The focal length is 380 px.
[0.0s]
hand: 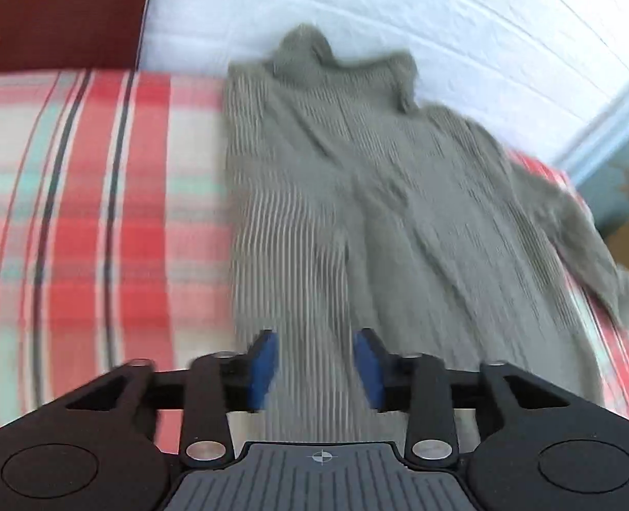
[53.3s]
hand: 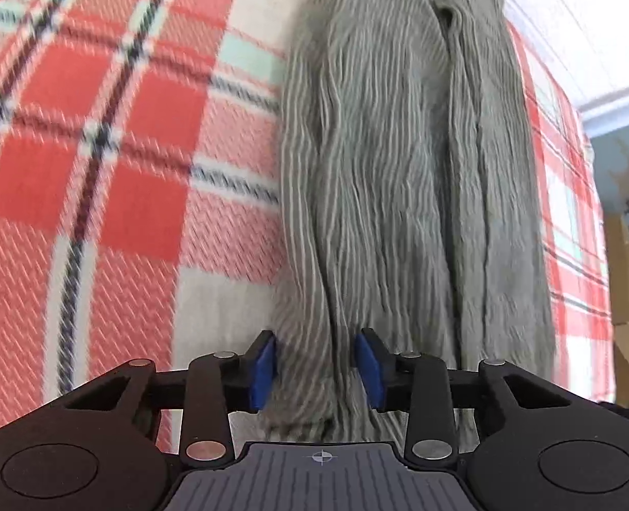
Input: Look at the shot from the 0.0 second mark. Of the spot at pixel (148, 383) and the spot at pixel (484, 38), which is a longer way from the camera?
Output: spot at pixel (484, 38)
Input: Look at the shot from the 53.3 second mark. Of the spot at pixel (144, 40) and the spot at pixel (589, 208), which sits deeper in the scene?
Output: spot at pixel (589, 208)
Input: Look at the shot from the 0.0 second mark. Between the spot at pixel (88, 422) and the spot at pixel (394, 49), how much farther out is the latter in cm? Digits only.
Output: 35.2
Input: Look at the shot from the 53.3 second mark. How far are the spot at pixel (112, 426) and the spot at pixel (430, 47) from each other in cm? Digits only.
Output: 26.4
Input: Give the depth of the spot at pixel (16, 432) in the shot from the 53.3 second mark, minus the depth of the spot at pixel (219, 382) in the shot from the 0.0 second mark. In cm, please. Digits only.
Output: -3.1
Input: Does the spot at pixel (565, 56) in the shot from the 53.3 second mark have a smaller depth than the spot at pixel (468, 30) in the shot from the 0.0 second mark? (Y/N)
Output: N
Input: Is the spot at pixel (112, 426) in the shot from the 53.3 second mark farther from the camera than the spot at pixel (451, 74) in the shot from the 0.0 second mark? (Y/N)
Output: N
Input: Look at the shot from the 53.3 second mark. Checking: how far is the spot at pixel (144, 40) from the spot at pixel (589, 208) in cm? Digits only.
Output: 60.0
